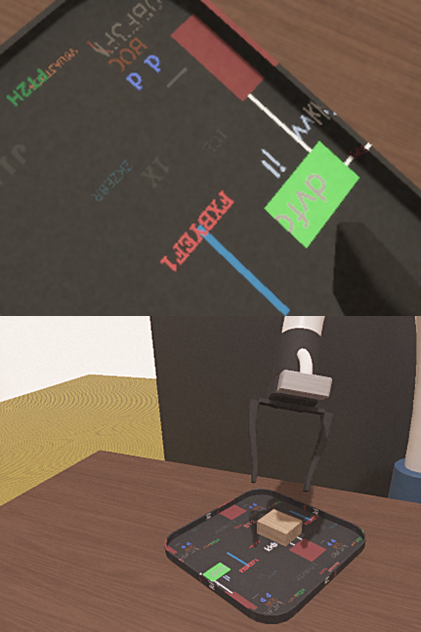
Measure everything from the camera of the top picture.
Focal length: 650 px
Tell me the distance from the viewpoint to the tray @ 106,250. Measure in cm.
Around 23 cm.
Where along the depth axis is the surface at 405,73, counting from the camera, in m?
Around 0.29 m.
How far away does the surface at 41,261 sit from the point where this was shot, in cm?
Around 22 cm.
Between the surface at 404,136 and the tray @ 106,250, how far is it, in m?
Around 0.13 m.
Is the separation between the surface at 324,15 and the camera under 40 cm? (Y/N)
Y.
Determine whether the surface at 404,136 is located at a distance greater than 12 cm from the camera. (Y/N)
Y.
